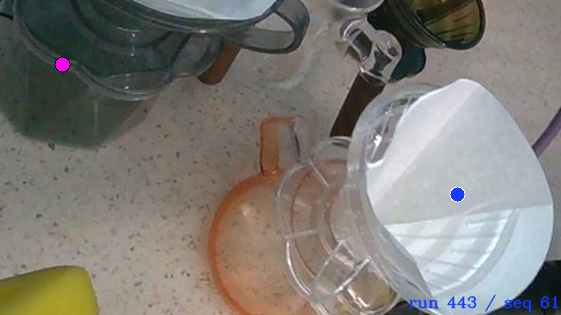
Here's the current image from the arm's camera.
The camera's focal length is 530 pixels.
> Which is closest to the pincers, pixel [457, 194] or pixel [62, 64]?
pixel [457, 194]
